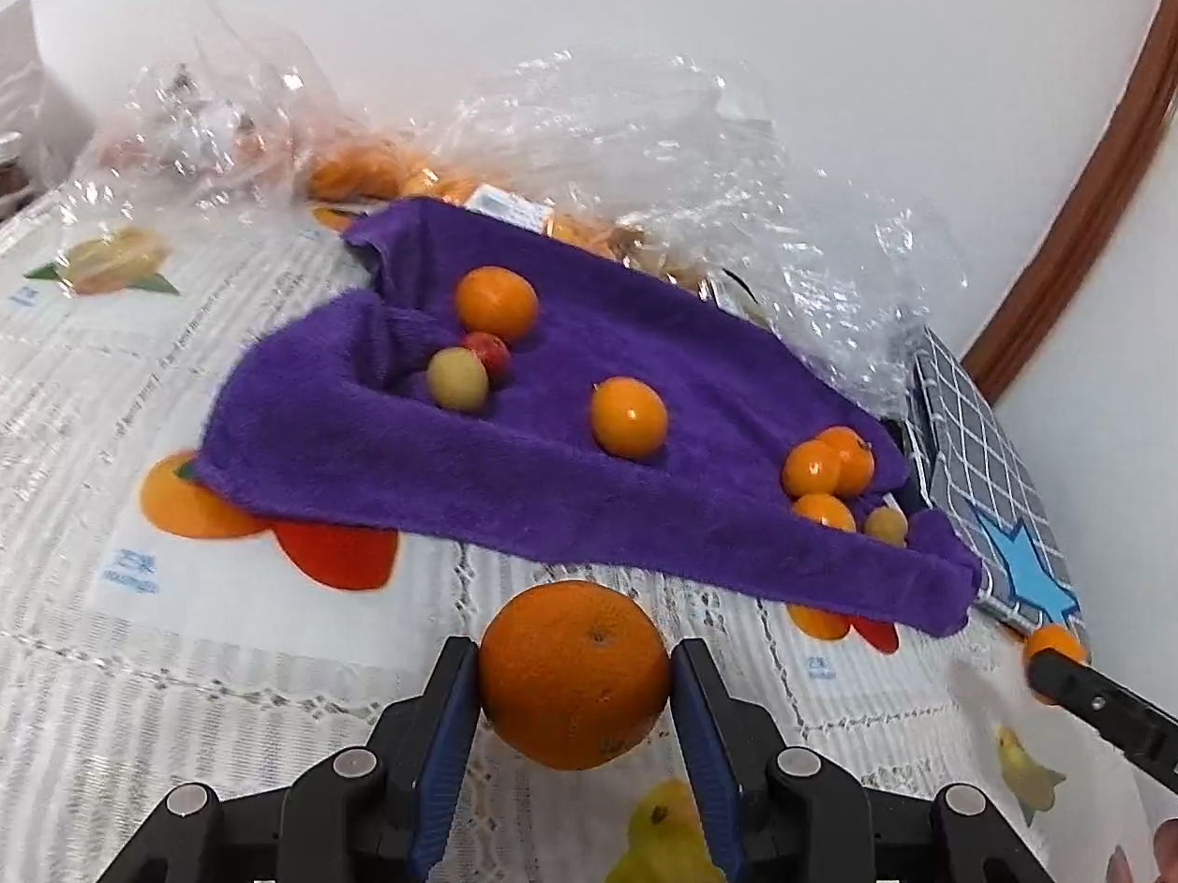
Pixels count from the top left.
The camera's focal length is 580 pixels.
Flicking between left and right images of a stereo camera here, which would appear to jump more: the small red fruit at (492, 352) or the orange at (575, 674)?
The orange
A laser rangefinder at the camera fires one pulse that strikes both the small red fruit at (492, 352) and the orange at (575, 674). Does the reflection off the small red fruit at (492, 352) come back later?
Yes
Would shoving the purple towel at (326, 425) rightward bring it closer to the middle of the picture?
Yes
